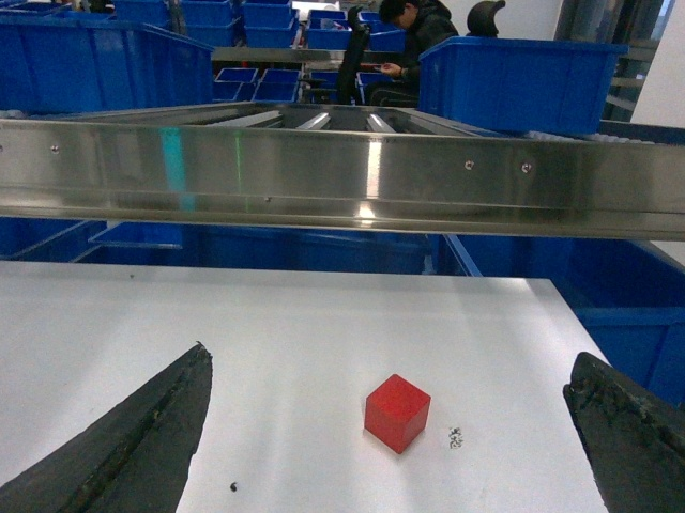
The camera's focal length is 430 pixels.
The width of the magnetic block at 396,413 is 49 mm.
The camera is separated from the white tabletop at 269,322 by 452 mm.
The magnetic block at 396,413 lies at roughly 308 mm from the camera.
